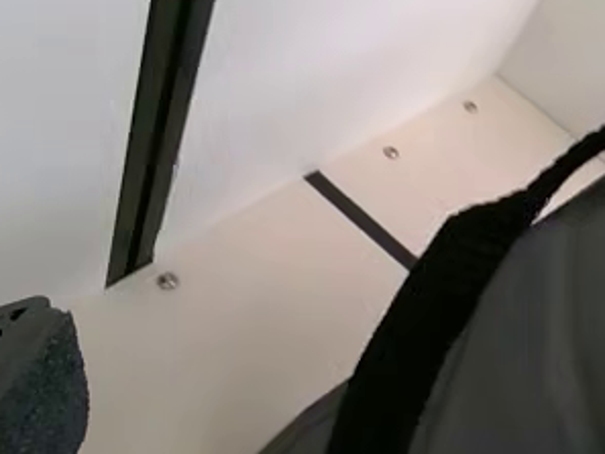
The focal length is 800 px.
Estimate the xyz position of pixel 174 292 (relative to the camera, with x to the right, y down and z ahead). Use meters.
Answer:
(-0.084, 0.044, 0.552)

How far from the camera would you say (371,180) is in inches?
26.93

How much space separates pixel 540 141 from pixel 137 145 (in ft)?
1.55

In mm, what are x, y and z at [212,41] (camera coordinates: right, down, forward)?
(-47, -100, 443)

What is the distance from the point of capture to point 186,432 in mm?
489

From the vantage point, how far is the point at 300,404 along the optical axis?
1.716ft

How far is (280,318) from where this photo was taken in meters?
0.56

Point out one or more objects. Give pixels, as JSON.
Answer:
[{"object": "bag", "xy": [548, 365]}]

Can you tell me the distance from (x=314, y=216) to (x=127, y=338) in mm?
184

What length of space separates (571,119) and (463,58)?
6.08 inches

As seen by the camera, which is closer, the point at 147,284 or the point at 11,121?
the point at 11,121

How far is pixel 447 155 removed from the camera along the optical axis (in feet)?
2.41

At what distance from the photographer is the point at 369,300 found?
0.60 m

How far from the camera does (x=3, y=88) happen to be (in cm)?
35.6

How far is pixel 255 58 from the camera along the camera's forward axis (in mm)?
485

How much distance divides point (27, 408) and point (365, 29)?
49.7 centimetres

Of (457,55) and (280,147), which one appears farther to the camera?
(457,55)

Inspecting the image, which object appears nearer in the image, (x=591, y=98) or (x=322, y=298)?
(x=322, y=298)
